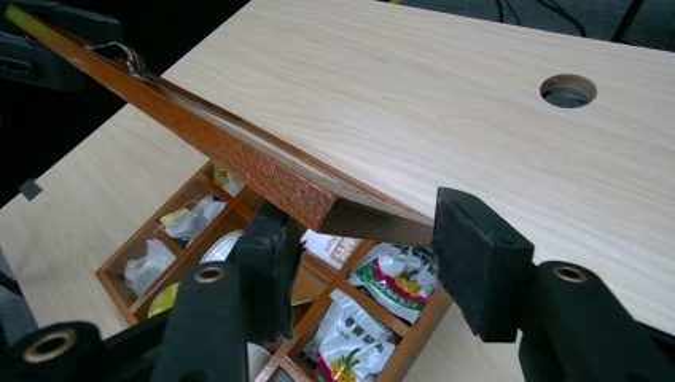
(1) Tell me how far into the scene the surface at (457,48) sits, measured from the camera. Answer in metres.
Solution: I'd estimate 0.424 m.
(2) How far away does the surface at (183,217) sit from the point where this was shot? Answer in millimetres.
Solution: It's 318 mm away.
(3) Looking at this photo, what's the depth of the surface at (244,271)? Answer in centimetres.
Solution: Somewhere near 6.9 cm.
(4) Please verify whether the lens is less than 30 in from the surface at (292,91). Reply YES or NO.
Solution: YES
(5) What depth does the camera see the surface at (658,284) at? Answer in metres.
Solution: The camera is 0.243 m from the surface at (658,284).
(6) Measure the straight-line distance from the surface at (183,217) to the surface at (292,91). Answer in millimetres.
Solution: That's roughly 226 mm.
